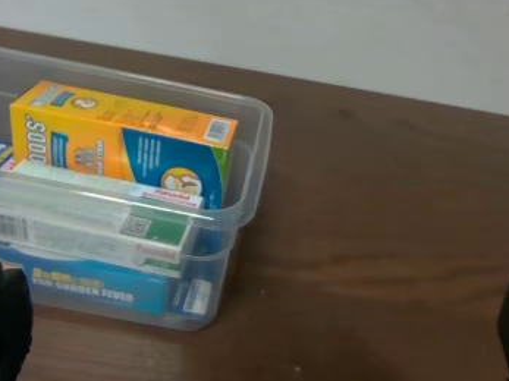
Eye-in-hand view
- Pushing it away from the image centre, which direction does the yellow box seen at 84,131 go: right or left?
(A) right
(B) left
- B
- Which way must the camera pan, right or left, for the yellow box seen at 84,131 to leave the frame without ever passing the middle?
(A) left
(B) right
- B
